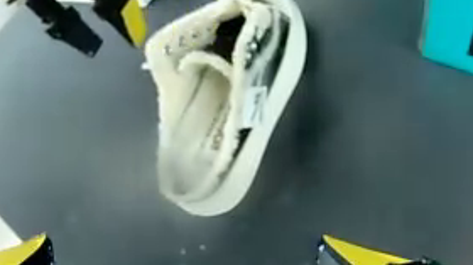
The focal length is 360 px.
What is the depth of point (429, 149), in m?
0.26
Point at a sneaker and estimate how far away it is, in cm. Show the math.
Pixel: (225, 63)
Opposite edges: (145, 59), (277, 119)
Size in the image = √((277 − 145)² + (119 − 59)²) = 145 px
True size ≈ 12.6 cm
Depth = focal length × true size / size in the image = 360 × 12.6 / 145 = 31.3 cm
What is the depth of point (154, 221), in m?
0.33
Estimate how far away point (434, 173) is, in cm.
24.9
